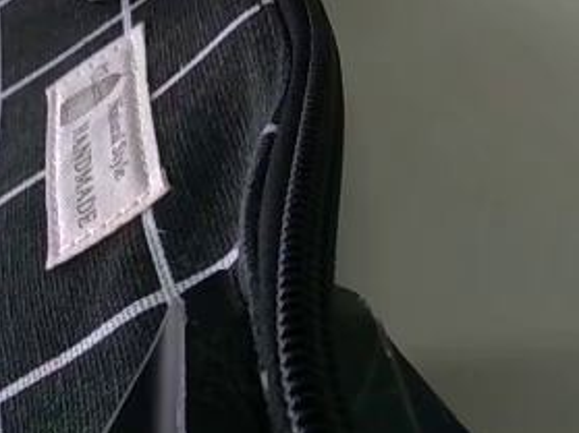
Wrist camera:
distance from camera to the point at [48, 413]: 11.3 centimetres
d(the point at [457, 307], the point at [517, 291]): 0.8 centimetres
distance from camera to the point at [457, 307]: 10.8 centimetres
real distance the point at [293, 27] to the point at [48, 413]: 6.9 centimetres
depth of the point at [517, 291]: 10.7 centimetres
